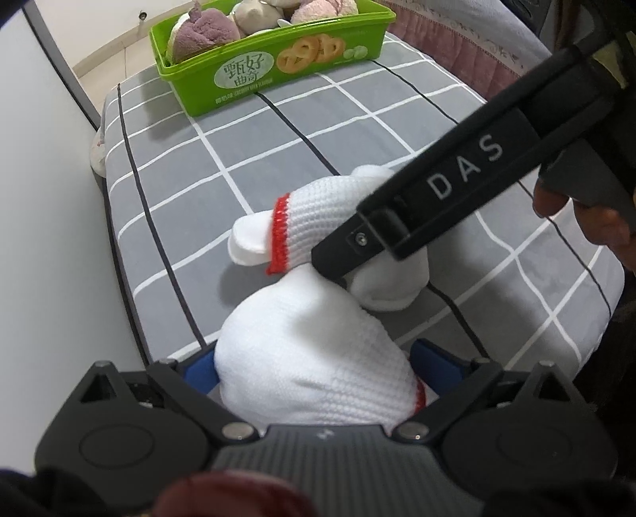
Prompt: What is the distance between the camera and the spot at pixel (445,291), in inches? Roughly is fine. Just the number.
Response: 7

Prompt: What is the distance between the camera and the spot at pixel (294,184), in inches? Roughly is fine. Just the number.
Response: 8

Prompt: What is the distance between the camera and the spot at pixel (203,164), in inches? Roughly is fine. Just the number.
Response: 9

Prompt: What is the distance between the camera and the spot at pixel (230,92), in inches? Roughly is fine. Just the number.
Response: 9

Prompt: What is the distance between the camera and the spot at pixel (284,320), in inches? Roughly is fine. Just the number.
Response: 5

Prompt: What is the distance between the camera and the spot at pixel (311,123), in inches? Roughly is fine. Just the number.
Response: 9

